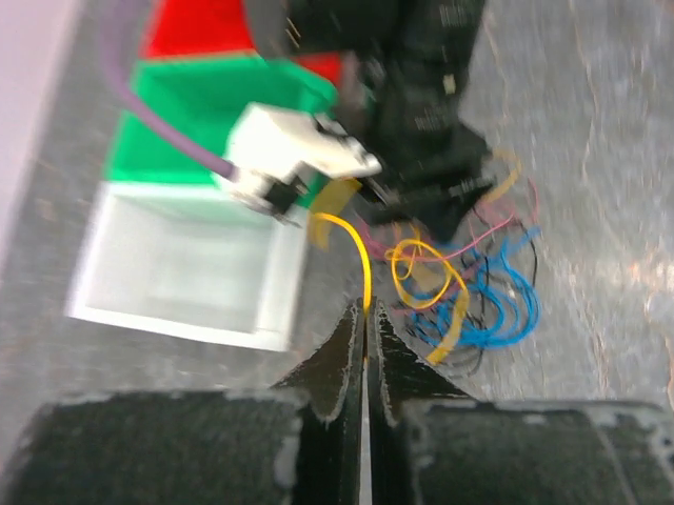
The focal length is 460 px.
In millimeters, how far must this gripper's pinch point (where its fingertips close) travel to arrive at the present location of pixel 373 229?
252

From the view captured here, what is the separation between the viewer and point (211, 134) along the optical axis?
0.490 m

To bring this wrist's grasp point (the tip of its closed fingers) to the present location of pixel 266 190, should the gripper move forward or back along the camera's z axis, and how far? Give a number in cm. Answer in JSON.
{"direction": "forward", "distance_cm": 9.7}

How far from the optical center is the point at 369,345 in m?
0.104

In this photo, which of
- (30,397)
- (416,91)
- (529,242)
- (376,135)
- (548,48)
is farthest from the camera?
(30,397)

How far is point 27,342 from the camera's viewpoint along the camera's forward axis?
0.516 m

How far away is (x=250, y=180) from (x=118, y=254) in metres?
0.239

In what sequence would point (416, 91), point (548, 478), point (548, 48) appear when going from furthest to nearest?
point (548, 48), point (416, 91), point (548, 478)

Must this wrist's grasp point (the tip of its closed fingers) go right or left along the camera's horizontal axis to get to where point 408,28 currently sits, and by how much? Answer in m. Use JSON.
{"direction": "right", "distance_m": 0.025}

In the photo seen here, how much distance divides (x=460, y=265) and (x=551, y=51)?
0.205 m

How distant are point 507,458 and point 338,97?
43.2 centimetres

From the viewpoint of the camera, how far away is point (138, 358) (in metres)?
0.456

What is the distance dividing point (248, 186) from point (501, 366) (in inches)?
8.88

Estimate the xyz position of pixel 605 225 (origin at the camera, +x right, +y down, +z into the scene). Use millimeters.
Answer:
(203, -20, 328)

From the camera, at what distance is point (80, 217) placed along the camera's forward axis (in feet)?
1.755

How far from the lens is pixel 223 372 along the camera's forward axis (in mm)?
417

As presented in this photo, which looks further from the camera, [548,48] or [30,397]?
[30,397]

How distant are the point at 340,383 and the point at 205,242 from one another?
39.9cm

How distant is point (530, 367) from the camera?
324 millimetres

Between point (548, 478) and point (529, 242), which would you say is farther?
point (529, 242)

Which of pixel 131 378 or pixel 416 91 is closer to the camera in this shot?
pixel 416 91

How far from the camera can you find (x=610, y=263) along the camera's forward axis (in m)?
0.320

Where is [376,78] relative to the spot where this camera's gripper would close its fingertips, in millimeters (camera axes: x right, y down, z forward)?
(12, -115, 98)

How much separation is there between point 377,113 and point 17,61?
546mm

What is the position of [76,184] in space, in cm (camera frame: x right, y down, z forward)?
(-30.3, -8.0, 55.1)

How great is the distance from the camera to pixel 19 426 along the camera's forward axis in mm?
491

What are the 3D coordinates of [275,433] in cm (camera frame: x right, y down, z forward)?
(-0.4, 1.3, 3.2)
